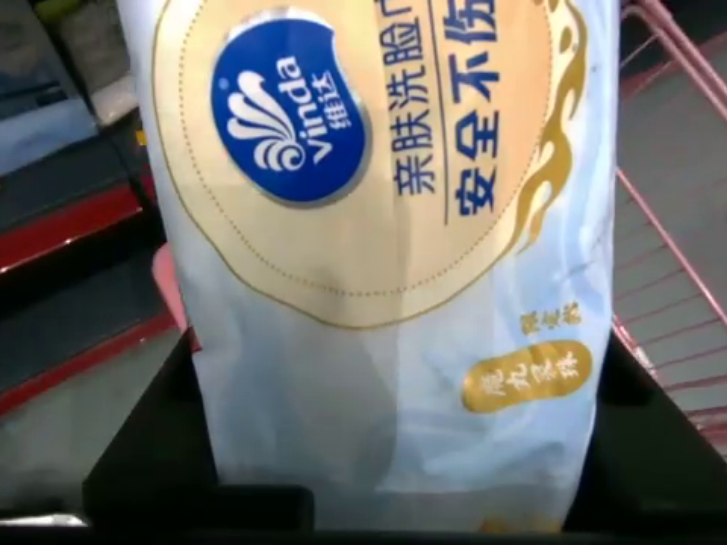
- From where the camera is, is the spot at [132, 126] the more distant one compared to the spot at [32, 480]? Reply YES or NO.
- NO.
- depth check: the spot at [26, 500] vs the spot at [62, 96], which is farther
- The spot at [26, 500].
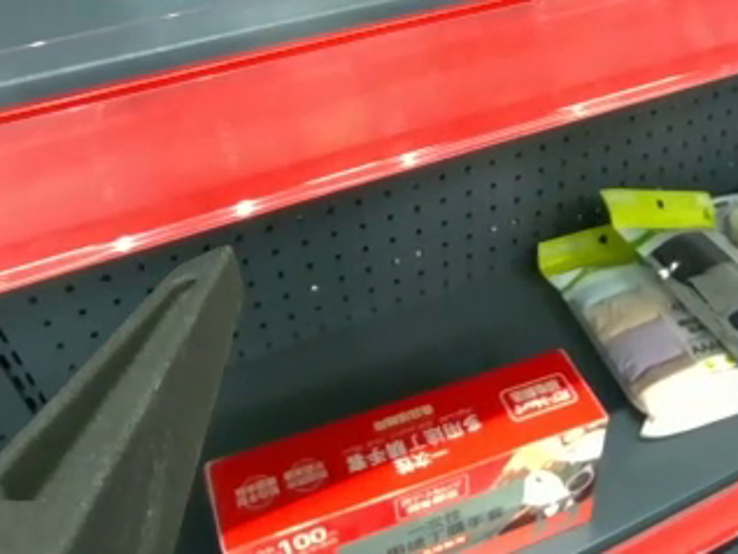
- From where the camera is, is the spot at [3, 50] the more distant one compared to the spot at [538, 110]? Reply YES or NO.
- NO.
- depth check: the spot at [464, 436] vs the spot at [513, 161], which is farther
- The spot at [513, 161].
